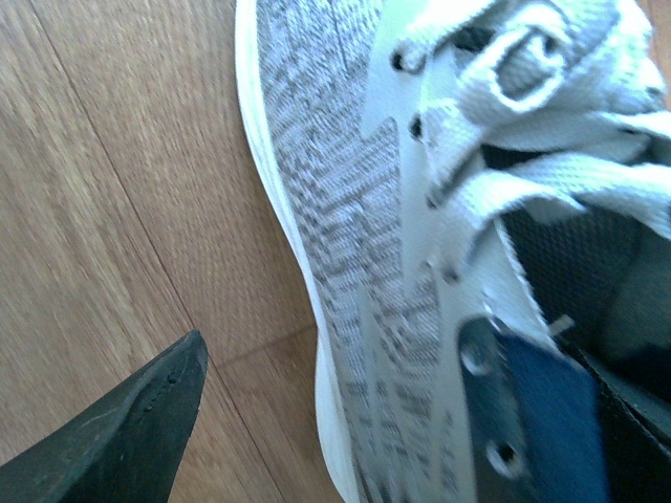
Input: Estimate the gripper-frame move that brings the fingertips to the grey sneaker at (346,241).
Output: 0.6 cm left, 2.4 cm up, 0.9 cm forward.
